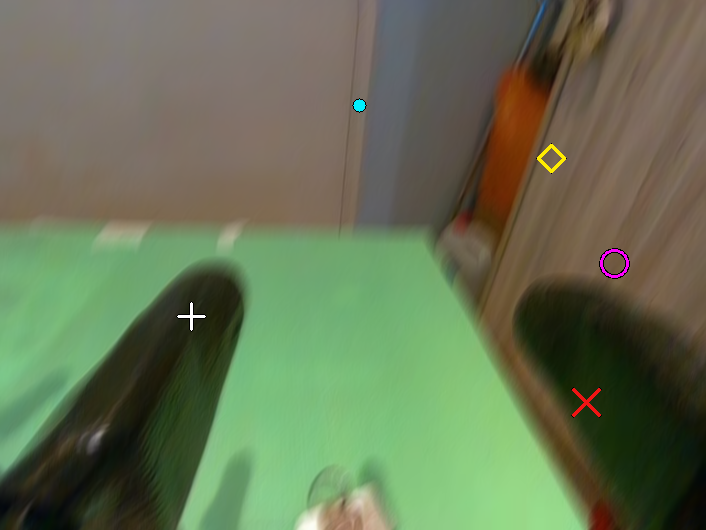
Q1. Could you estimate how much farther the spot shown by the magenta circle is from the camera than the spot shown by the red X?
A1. around 591 mm

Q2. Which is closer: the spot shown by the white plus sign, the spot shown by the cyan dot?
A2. the spot shown by the white plus sign

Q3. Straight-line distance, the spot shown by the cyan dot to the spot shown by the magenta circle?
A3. around 559 mm

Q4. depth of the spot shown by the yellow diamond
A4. around 753 mm

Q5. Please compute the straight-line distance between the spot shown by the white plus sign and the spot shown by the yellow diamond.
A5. around 792 mm

